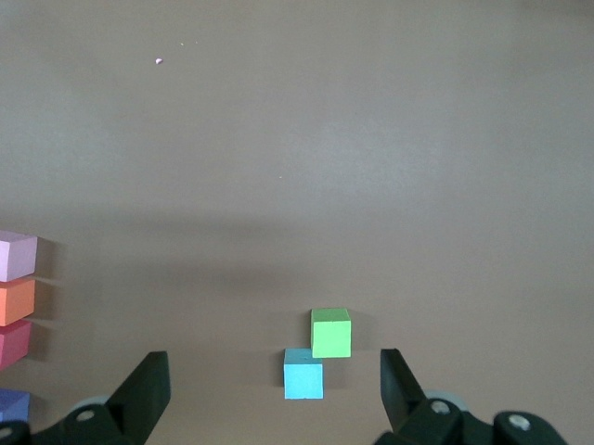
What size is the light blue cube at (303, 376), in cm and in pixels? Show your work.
True span ≈ 7.6 cm
Edge pixels: (303, 349), (303, 398)
Span in the image = 398 - 349 = 49 px
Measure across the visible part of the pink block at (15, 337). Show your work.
True span ≈ 6.6 cm
Edge pixels: (15, 322), (15, 362)
Span in the image = 362 - 322 = 40 px
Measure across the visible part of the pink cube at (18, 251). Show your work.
True span ≈ 7.0 cm
Edge pixels: (18, 234), (18, 277)
Span in the image = 277 - 234 = 43 px
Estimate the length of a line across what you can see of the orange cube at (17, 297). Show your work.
True span ≈ 6.6 cm
Edge pixels: (17, 279), (17, 320)
Span in the image = 320 - 279 = 41 px
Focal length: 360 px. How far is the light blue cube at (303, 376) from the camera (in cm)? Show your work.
Distance from the camera = focal length × true span / span in the image = 360 × 7.6 / 49 = 55.8 cm
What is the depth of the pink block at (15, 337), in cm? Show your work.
Distance from the camera = focal length × true span / span in the image = 360 × 6.6 / 40 = 59.4 cm
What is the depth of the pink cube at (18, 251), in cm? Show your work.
Distance from the camera = focal length × true span / span in the image = 360 × 7.0 / 43 = 58.6 cm
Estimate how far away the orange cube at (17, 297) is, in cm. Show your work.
Distance from the camera = focal length × true span / span in the image = 360 × 6.6 / 41 = 58.0 cm
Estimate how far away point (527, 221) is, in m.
0.597
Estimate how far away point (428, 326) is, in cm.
61.5
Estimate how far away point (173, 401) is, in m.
0.627
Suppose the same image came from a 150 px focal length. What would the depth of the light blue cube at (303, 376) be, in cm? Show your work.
Distance from the camera = focal length × true span / span in the image = 150 × 7.6 / 49 = 23.3 cm
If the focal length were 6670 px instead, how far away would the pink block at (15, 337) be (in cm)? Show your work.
Distance from the camera = focal length × true span / span in the image = 6670 × 6.6 / 40 = 1100.5 cm
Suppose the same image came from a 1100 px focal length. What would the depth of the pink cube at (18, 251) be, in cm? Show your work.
Distance from the camera = focal length × true span / span in the image = 1100 × 7.0 / 43 = 179.1 cm
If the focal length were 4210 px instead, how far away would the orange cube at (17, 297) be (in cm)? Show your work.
Distance from the camera = focal length × true span / span in the image = 4210 × 6.6 / 41 = 677.7 cm
